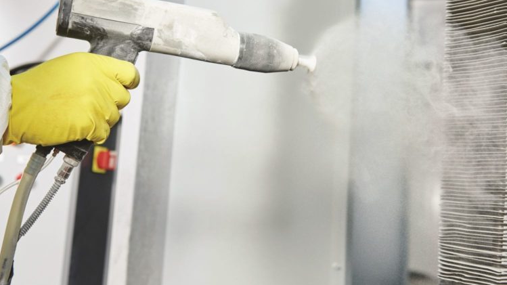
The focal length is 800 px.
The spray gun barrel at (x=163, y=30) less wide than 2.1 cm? No
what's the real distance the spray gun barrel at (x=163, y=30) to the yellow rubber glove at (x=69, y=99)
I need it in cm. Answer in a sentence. They're about 12.3 cm apart.
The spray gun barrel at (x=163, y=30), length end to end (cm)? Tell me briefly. close to 26.6 cm
